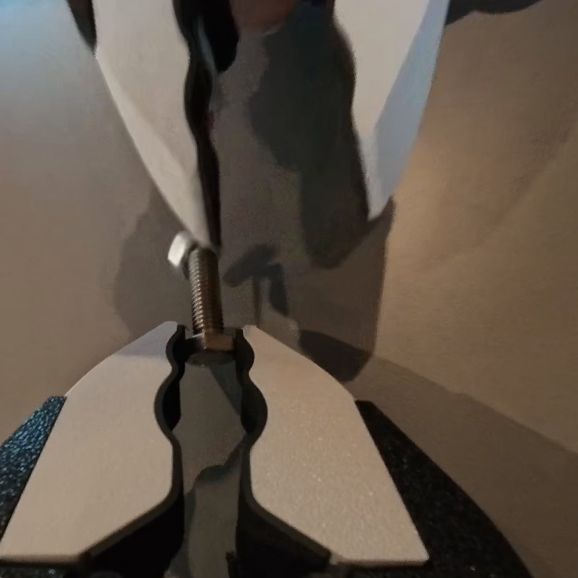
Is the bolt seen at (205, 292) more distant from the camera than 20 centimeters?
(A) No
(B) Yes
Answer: (A)
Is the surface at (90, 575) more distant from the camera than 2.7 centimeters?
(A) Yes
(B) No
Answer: (A)
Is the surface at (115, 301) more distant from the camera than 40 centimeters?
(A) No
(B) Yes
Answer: (A)
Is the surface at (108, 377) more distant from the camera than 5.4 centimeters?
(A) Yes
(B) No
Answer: (A)
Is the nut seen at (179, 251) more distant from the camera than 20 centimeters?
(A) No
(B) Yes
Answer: (A)
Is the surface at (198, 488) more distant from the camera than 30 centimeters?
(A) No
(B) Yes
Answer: (A)
